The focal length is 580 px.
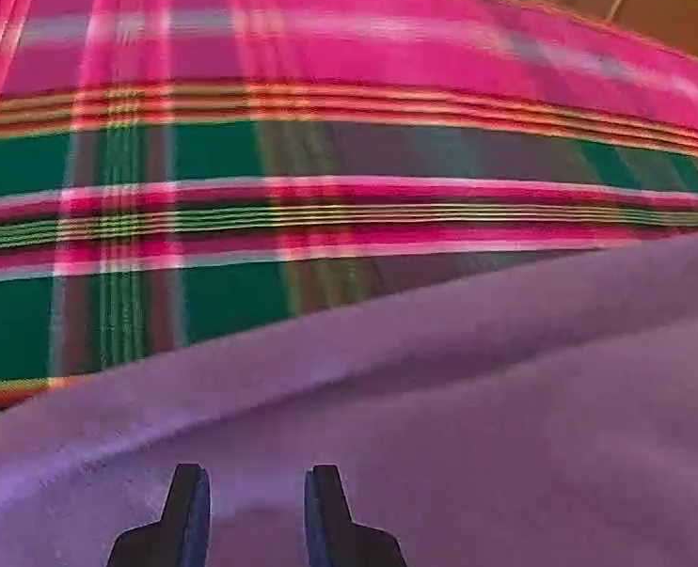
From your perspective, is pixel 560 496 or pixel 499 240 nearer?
pixel 560 496

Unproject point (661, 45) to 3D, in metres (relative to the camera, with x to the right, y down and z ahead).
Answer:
(0.295, -0.222, 0.449)

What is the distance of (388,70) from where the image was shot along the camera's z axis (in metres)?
0.284

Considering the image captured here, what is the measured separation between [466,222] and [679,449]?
120 mm

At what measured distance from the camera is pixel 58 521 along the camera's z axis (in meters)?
0.123

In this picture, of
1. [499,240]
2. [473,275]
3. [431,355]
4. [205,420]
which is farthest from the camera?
[499,240]

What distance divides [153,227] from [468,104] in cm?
17.3

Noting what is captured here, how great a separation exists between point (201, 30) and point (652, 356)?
0.835 ft

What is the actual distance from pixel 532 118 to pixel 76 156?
0.740 ft

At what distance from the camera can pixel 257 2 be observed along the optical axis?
300 millimetres

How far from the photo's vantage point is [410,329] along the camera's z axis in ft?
0.570

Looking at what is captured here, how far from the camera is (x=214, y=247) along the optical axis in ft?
0.627

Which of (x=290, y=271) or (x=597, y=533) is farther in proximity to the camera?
(x=290, y=271)

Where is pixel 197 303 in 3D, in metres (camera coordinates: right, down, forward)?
(-0.047, 0.006, 0.177)

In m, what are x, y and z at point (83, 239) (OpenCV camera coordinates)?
(-0.089, -0.016, 0.181)

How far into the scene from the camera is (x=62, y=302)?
16.5 centimetres

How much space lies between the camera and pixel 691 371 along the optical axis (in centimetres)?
19.8

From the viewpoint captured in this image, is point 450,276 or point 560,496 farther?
point 450,276

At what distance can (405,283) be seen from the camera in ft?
0.661

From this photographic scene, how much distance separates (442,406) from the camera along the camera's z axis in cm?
16.6

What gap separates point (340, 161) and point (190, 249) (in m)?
0.076

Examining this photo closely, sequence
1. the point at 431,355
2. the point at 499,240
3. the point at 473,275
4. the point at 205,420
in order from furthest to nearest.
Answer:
the point at 499,240 → the point at 473,275 → the point at 431,355 → the point at 205,420

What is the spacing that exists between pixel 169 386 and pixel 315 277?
0.067 metres
